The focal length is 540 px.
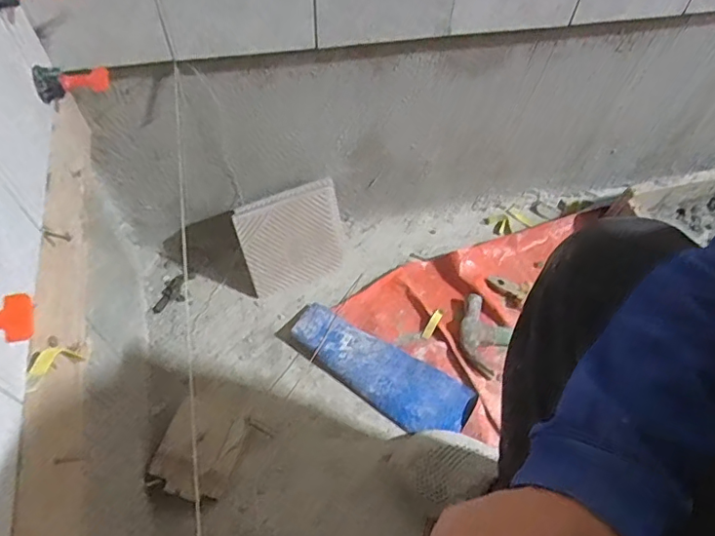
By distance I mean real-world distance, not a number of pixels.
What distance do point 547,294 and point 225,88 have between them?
44.4cm

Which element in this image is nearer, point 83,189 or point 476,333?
point 83,189

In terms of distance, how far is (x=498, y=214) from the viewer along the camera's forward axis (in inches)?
37.56

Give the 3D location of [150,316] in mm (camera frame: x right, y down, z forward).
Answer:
(-310, 73, 828)

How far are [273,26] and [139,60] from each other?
0.142 m

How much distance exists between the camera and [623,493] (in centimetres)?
22.6

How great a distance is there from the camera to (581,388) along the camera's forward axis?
26.9 centimetres

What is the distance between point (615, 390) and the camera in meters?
0.259

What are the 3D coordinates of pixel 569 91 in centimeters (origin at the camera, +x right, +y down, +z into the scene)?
(31.5, -26.3, 80.6)

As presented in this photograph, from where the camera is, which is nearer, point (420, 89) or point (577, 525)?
point (577, 525)

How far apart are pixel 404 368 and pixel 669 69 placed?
60.8 cm

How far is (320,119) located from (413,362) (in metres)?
0.364

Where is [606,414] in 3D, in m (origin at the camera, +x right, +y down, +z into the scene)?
(0.116, 0.068, 0.247)

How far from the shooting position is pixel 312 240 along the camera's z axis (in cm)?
84.3

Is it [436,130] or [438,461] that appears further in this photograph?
[436,130]

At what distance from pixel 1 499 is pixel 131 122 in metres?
0.461

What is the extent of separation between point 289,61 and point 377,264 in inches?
14.84

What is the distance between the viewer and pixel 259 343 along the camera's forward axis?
0.820m

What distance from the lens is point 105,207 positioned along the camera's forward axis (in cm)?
74.1

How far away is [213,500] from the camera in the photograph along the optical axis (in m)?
0.695

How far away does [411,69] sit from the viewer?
0.676 meters

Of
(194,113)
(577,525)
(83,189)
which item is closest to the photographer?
(577,525)

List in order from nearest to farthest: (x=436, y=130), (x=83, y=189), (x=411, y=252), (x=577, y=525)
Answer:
1. (x=577, y=525)
2. (x=83, y=189)
3. (x=436, y=130)
4. (x=411, y=252)
